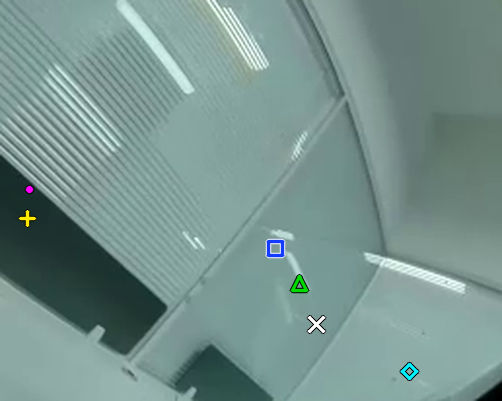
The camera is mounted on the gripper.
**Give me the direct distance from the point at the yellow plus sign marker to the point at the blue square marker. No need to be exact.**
100 centimetres.

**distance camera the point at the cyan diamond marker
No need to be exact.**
181 centimetres.

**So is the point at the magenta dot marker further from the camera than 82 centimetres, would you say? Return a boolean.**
False

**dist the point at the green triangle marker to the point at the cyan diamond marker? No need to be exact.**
114 centimetres.

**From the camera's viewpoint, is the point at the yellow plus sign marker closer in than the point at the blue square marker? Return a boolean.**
True

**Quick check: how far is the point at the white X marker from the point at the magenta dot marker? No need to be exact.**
168 centimetres.

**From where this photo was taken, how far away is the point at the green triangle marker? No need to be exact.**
152 centimetres.

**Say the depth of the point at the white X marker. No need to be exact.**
174 centimetres.

